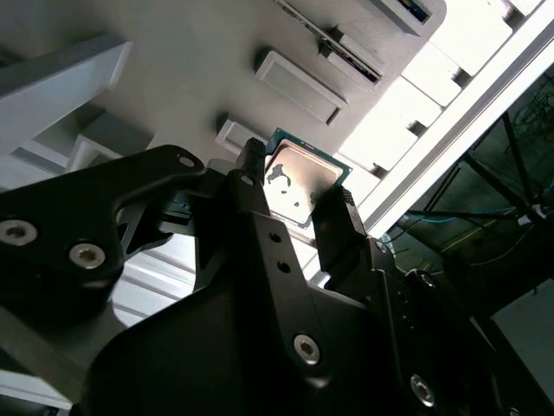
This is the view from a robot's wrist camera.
The distance from the camera to the grey moulded fixture plate at pixel <286, 77> is 19.9 centimeters.
The actual length of the grey moulded fixture plate at pixel <286, 77> is close to 5.5 centimeters.
Edge to edge, the grey moulded fixture plate at pixel <286, 77> spans 1.8 centimeters.
